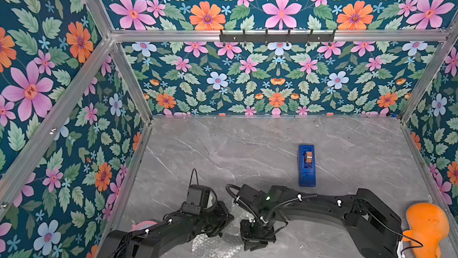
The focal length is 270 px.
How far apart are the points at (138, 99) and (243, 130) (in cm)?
47.0
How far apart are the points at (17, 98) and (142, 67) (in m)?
0.494
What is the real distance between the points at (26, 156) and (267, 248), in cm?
67.9
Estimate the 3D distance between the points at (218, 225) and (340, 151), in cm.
57.6
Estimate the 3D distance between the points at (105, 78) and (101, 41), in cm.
12.4
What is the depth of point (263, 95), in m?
1.181
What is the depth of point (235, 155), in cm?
108.5
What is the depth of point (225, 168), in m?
1.056
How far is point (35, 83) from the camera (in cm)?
67.1
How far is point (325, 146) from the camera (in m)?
1.122
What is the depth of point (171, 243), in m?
0.577
